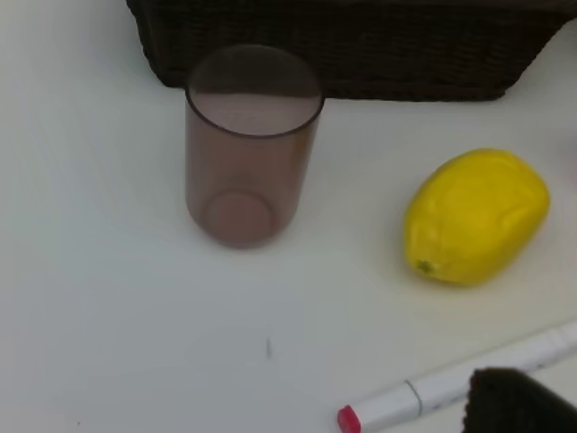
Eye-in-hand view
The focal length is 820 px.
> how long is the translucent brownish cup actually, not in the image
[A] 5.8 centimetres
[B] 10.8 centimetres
B
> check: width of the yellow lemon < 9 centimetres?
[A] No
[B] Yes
B
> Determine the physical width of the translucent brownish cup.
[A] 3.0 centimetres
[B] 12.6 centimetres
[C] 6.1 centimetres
C
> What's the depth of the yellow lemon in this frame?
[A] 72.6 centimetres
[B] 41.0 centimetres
B
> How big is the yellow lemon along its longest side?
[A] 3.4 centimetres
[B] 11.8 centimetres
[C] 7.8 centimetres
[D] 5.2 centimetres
C
